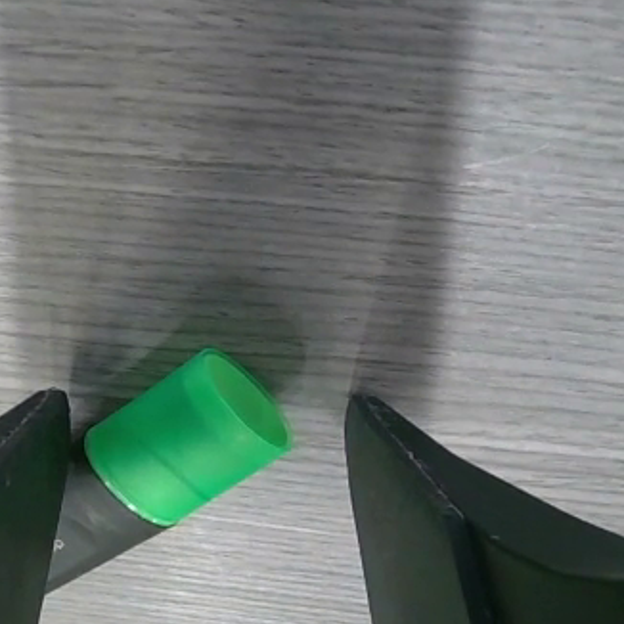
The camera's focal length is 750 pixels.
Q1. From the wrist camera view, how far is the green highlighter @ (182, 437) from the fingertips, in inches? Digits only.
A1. 0.5

